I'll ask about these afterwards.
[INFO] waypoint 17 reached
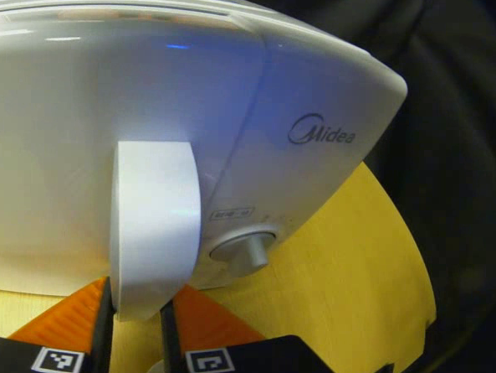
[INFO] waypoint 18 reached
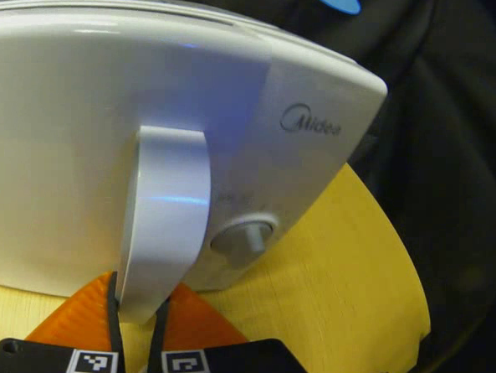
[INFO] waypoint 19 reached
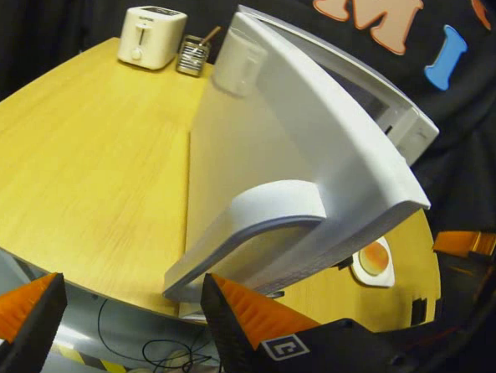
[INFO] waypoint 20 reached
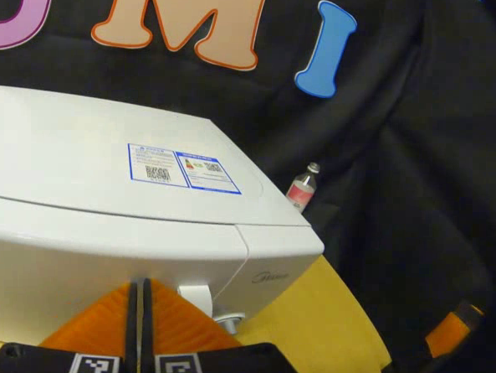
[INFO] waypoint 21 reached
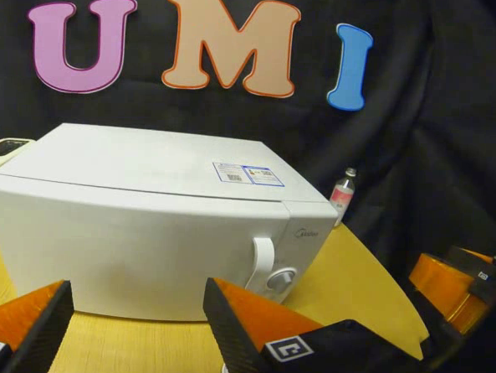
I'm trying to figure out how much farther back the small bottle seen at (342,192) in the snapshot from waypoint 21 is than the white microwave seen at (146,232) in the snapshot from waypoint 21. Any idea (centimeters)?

48.0 cm

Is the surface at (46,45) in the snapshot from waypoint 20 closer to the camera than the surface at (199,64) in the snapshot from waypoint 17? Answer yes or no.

No

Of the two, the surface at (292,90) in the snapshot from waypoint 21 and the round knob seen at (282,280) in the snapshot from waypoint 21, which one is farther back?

The surface at (292,90) in the snapshot from waypoint 21

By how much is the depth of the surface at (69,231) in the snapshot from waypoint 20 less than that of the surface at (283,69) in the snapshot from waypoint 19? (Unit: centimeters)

8.0 cm

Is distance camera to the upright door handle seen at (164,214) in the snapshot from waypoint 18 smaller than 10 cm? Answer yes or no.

Yes

